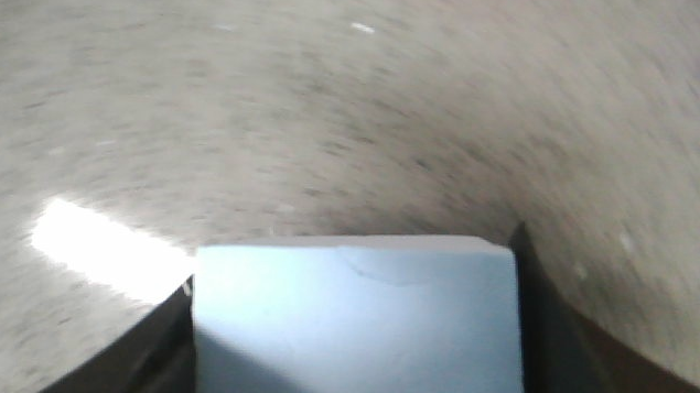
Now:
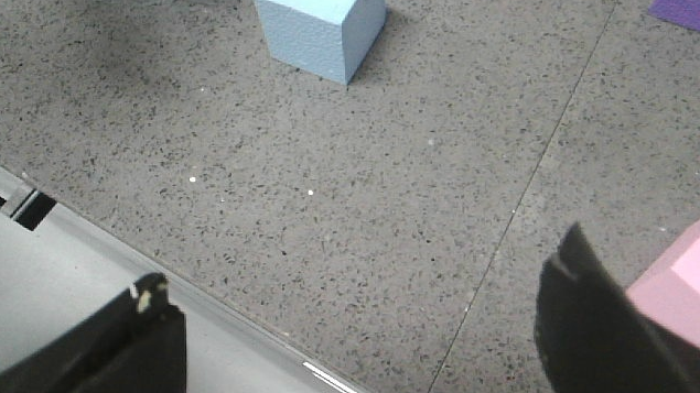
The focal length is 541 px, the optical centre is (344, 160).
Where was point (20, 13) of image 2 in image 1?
out of view
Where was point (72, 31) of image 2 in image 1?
out of view
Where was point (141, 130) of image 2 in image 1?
out of view
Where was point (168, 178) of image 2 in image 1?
out of view
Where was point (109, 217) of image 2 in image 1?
out of view
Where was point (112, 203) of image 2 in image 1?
out of view
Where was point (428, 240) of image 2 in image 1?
out of view
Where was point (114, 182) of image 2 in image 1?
out of view
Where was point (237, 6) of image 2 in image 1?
out of view
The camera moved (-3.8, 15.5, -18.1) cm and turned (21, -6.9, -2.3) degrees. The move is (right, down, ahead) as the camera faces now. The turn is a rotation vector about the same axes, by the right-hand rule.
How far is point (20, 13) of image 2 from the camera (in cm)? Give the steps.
Same point in image 1: out of view, so can't triangulate
Estimated depth ≈ 40.6 cm
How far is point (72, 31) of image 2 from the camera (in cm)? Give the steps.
Same point in image 1: out of view, so can't triangulate
Estimated depth ≈ 39.4 cm
